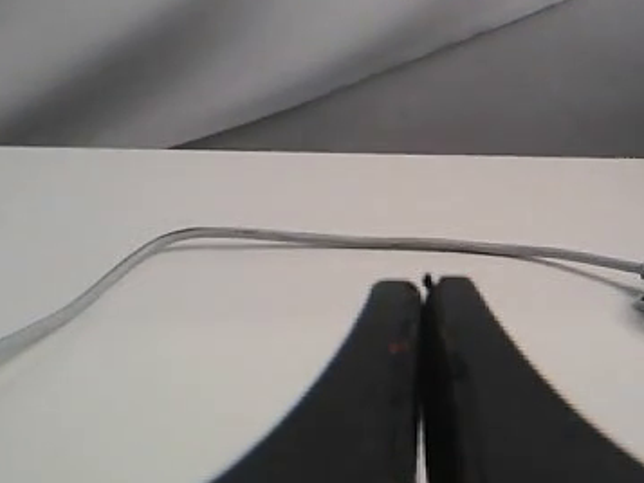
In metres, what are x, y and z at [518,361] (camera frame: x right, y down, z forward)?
(0.021, 0.013, 0.094)

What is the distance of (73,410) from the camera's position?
0.452 meters

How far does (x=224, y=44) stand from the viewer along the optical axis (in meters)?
0.921

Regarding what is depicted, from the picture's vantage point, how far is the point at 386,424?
0.267ft

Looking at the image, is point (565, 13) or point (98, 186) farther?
point (565, 13)

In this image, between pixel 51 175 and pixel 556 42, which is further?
pixel 556 42

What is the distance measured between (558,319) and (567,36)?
0.544m

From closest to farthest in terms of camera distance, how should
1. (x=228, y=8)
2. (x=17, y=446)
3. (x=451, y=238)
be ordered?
(x=17, y=446), (x=451, y=238), (x=228, y=8)

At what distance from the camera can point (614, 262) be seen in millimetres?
580

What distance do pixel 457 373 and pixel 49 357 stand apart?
42.4 centimetres

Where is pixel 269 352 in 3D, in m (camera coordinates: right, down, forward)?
(-0.027, 0.059, 0.493)

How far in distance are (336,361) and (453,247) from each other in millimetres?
509

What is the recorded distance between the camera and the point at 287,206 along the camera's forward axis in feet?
2.088

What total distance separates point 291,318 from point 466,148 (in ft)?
1.840

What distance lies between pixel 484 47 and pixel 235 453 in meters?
0.660

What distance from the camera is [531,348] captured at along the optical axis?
50.7 centimetres

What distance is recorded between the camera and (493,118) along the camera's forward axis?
1.012m

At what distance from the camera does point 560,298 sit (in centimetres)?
55.2

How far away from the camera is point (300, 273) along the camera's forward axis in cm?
56.1

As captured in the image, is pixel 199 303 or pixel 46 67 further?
pixel 46 67

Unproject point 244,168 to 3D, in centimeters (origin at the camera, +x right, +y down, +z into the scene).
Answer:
(-5.9, -5.6, 68.7)

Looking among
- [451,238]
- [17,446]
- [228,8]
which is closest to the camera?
[17,446]

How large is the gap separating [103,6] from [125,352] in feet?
1.655
